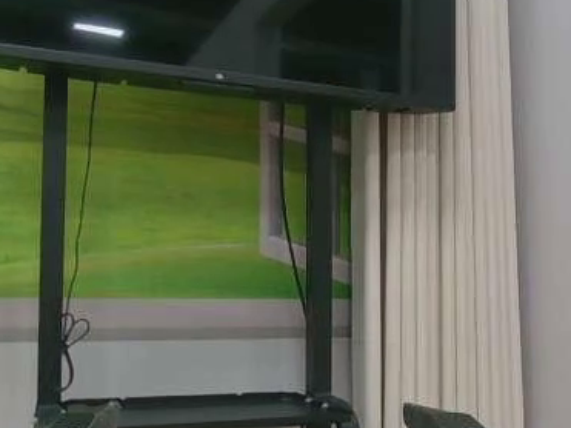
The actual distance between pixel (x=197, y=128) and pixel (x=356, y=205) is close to 37 centimetres.
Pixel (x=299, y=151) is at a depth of 134 centimetres.
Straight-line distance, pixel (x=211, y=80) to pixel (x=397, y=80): 36 centimetres.
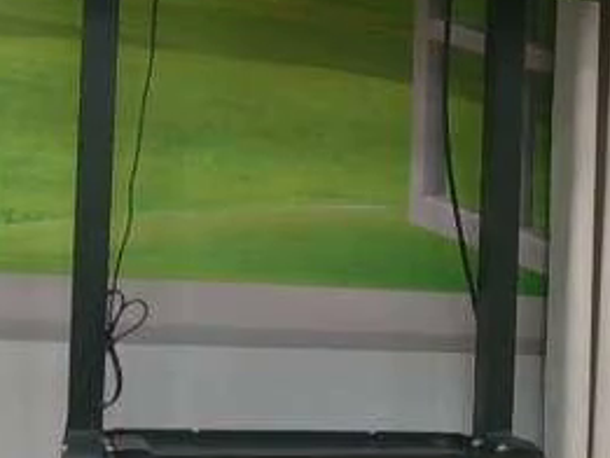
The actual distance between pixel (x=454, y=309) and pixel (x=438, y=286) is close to 4 centimetres.
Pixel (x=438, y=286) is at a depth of 129 centimetres.
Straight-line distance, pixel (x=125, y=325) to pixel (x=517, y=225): 53 centimetres.
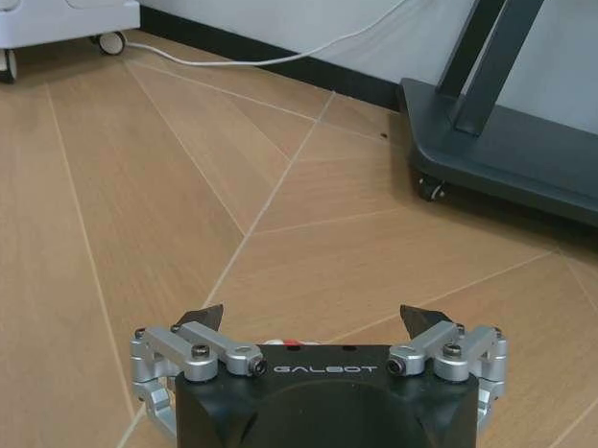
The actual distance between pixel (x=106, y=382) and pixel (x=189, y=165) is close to 30 centimetres.
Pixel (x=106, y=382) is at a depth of 23 centimetres.
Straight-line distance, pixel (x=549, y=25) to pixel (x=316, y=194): 64 centimetres.
